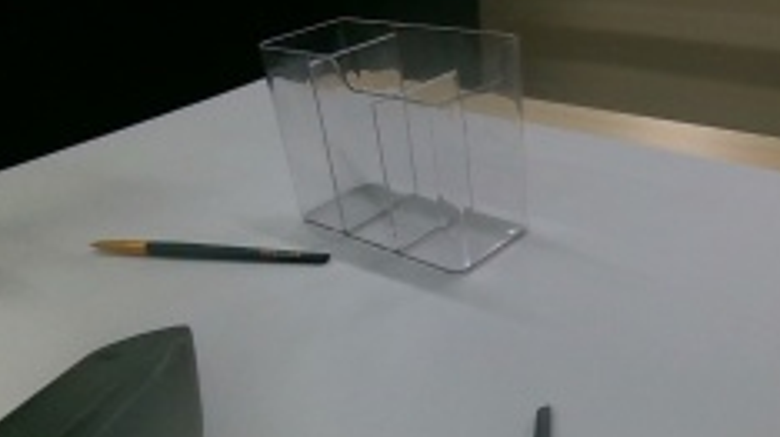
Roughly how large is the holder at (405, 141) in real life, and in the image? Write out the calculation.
Real span ≈ 12.0 cm
Edges: (393, 25), (393, 255)
Span in pixels = 255 − 25 = 230 px
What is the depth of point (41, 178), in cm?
52.6
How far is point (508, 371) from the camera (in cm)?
28.6
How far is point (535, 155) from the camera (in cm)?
47.1
